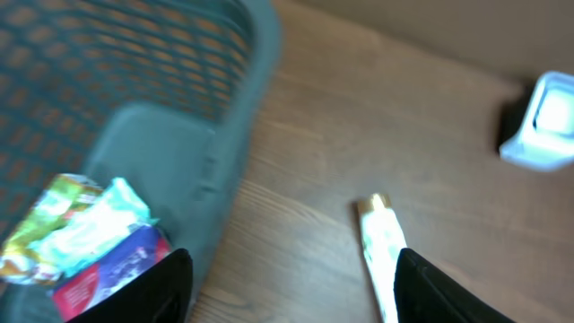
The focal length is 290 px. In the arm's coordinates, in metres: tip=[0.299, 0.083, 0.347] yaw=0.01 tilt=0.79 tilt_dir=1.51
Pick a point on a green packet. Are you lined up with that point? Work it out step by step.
Green packet: at (70, 194)
Going straight down, the gripper lands at: (270, 263)
Offset right in the image ≈ -0.259 m
Offset up in the image ≈ 0.082 m
Image right, in the arm's axes = (cos(yaw), sin(yaw)) = (cos(0.01), sin(0.01)) = (1.000, 0.010)
Image up, in the arm's axes = (-sin(yaw), cos(yaw)) = (-0.010, 1.000)
Move = offset right × image right + offset up × image up = -0.259 × (1.000, 0.010) + 0.082 × (-0.010, 1.000) = (-0.260, 0.079) m
Goal = tip + move = (0.299, 0.083) + (-0.260, 0.079) = (0.039, 0.162) m
Length of the move = √((-0.260)² + 0.079²) = 0.272 m
Lined up (within 0.02 m)? 0.272 ≥ 0.02, so no
